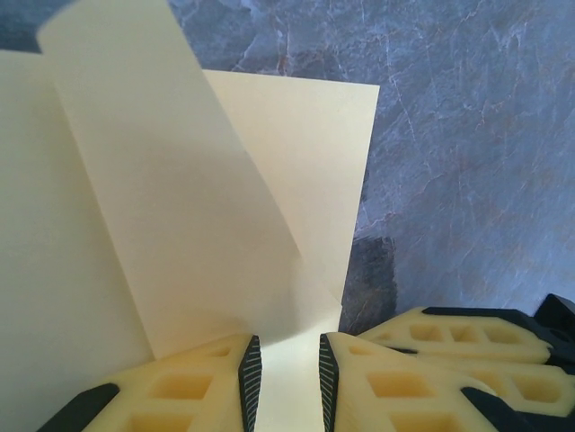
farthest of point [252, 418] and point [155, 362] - point [252, 418]
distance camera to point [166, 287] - 7.2 cm
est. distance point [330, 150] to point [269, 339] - 5.3 cm
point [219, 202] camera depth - 7.4 cm
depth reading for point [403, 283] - 14.0 cm
